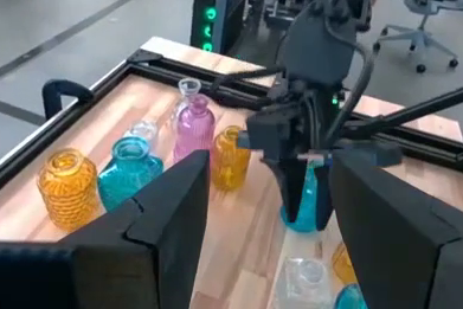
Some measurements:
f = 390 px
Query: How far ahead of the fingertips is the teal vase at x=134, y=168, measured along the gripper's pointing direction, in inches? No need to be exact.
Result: 13 inches
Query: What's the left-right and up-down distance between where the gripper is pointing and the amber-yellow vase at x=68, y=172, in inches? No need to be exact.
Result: left 9 inches / down 8 inches
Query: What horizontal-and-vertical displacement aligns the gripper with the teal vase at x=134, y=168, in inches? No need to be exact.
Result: left 6 inches / down 8 inches
